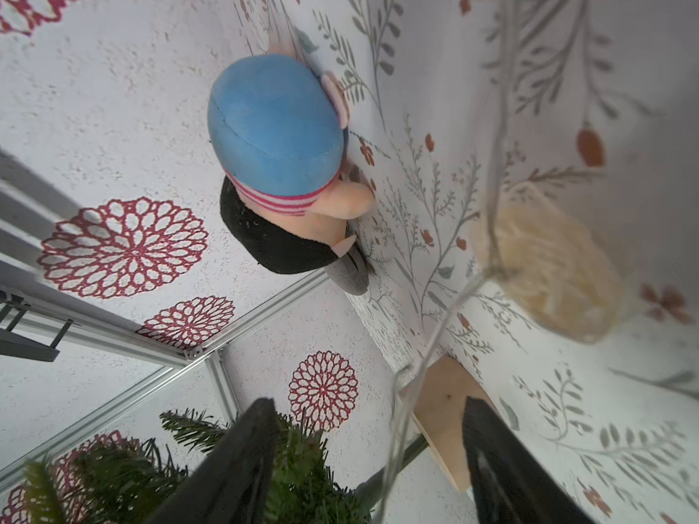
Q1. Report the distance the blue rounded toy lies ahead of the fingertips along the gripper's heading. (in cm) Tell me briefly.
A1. It's 10.9cm.

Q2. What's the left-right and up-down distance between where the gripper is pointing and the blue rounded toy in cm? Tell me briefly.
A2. Move 5.2cm to the left and 6.8cm up.

